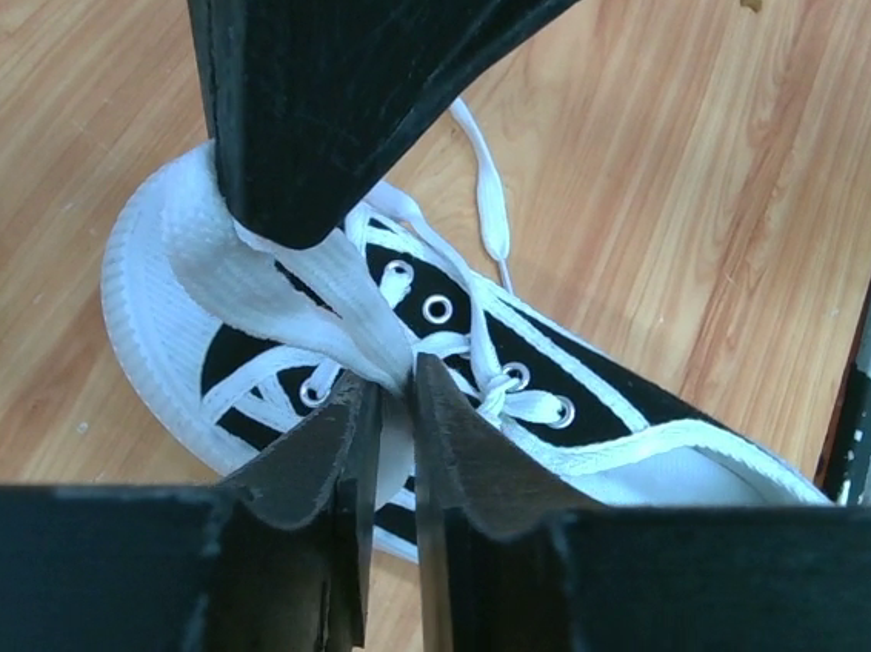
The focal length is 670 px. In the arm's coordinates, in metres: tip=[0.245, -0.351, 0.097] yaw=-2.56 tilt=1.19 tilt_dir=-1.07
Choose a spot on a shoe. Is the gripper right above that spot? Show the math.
Shoe: pixel (259, 289)
Going straight down, the gripper lands at: (350, 410)
Offset right in the image ~ -0.029 m
Offset up in the image ~ -0.001 m
Image right, in the arm's axes = (cos(yaw), sin(yaw)) = (cos(-2.56), sin(-2.56)) = (-0.836, -0.549)
Image up, in the arm's axes = (-sin(yaw), cos(yaw)) = (0.549, -0.836)
Move = offset right * image right + offset up * image up = -0.029 * (-0.836, -0.549) + (-0.001) * (0.549, -0.836) = (0.024, 0.017) m
Target = tip + move = (0.245, -0.351) + (0.024, 0.017) = (0.269, -0.334) m
Length of the move = sqrt(0.024**2 + 0.017**2) = 0.029 m
Lined up (within 0.02 m)? 0.029 >= 0.02, so no
